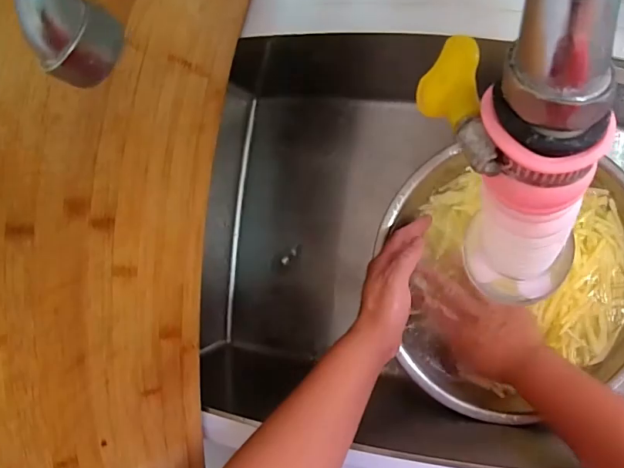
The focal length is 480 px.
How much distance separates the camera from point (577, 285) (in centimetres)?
43.6

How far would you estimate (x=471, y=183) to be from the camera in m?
0.483

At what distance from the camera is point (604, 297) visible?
0.423 meters

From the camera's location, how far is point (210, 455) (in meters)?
0.443

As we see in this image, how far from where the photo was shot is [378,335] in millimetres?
390

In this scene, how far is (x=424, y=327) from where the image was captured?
0.496m

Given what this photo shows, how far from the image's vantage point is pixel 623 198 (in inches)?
16.02
